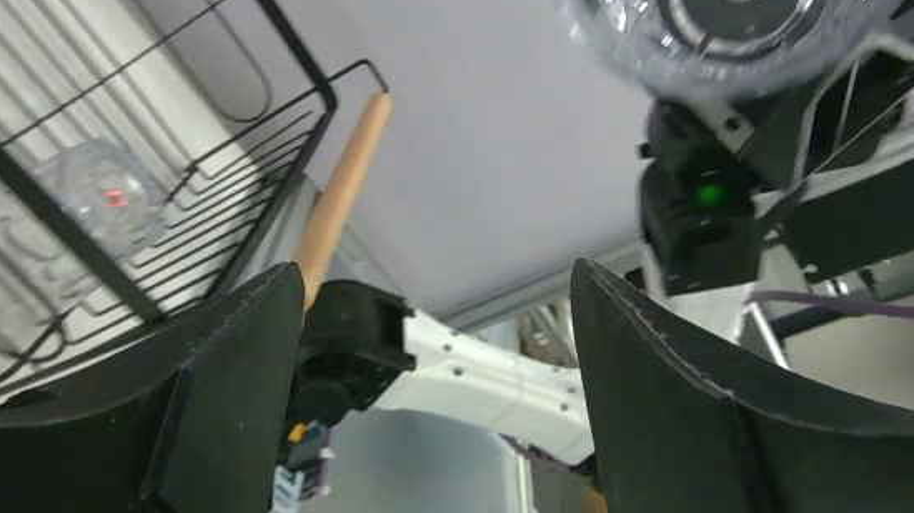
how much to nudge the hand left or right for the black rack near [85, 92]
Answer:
Left 26.5 centimeters
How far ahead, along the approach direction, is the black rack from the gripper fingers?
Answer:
29.1 centimeters
